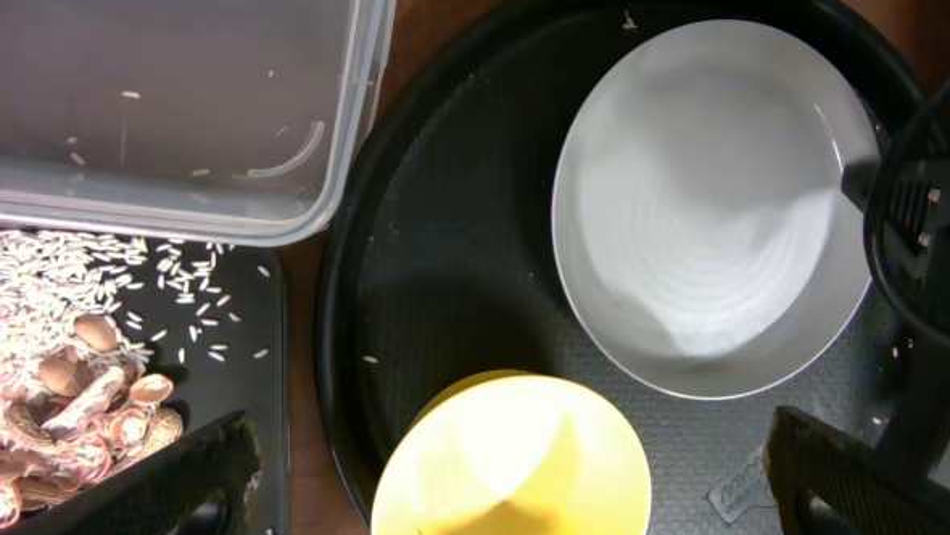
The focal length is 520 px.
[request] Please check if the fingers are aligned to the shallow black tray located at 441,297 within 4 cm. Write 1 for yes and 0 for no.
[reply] 0
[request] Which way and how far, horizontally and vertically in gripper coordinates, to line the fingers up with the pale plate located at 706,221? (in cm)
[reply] Right 10.1 cm; down 3.5 cm
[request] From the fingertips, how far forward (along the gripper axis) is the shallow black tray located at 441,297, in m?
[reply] Approx. 0.146 m
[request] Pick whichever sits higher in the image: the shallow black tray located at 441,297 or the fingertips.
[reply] The shallow black tray located at 441,297
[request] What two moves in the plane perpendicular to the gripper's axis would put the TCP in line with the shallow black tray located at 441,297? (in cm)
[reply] Left 3.5 cm; down 5.8 cm
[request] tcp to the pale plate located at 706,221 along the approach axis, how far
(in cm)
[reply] Approx. 18.7 cm
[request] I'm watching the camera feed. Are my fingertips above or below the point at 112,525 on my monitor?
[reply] Above
